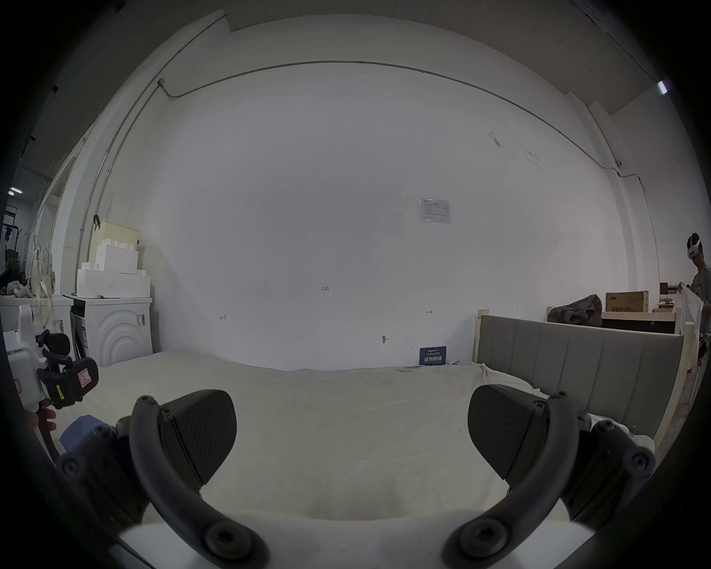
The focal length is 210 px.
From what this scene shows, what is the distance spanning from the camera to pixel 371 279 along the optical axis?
3.859 feet

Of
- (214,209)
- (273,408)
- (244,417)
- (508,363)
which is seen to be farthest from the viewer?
(214,209)

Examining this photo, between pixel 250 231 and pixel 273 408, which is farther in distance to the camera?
pixel 250 231

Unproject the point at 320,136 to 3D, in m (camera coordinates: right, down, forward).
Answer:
(-0.242, -1.019, 1.198)

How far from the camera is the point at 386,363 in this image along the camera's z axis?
115.4 centimetres

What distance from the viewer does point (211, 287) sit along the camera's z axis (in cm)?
112.0

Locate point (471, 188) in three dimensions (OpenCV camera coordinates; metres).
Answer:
(0.822, -0.682, 1.246)

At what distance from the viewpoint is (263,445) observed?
0.42 metres

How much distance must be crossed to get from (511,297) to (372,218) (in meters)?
1.11

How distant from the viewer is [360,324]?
1.16 metres

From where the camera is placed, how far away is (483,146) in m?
1.27

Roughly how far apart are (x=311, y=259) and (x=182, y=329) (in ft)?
3.37

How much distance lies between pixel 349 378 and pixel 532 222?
5.861 feet

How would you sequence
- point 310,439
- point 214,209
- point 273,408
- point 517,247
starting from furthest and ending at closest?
point 517,247 > point 214,209 > point 273,408 > point 310,439

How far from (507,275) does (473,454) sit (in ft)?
4.13

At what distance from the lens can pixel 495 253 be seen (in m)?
1.23

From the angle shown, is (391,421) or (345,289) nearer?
(391,421)

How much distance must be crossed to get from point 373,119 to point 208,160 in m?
1.27

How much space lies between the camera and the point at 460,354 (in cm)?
118.3

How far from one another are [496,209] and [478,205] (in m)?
0.16

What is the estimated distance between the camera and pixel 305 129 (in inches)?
47.01

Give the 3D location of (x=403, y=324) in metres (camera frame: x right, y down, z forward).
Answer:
(0.270, 0.224, 1.173)

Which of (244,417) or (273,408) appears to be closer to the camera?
(244,417)
